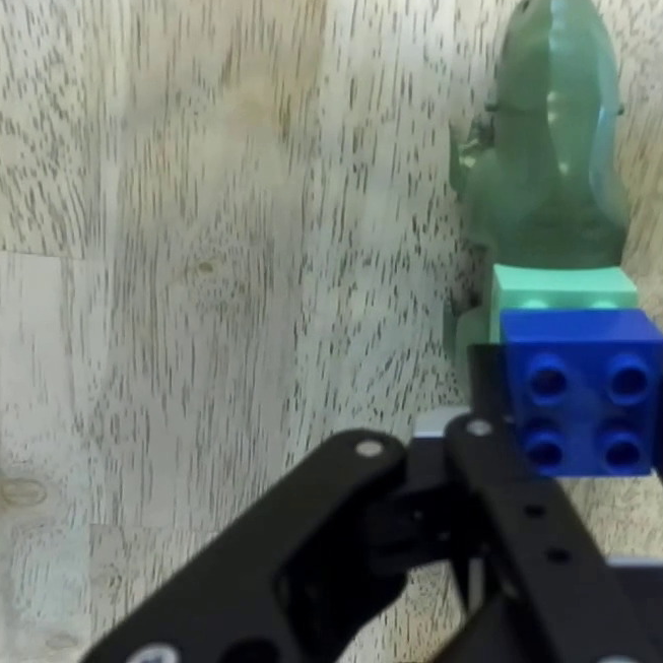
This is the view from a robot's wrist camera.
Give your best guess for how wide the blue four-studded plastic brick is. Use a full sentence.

From the image, the width of the blue four-studded plastic brick is estimated at 3.0 cm.

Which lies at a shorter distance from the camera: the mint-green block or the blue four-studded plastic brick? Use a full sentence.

For the mint-green block versus the blue four-studded plastic brick, closer to the camera is the blue four-studded plastic brick.

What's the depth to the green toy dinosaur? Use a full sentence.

The distance from the camera to the green toy dinosaur comes out to 17.9 cm.

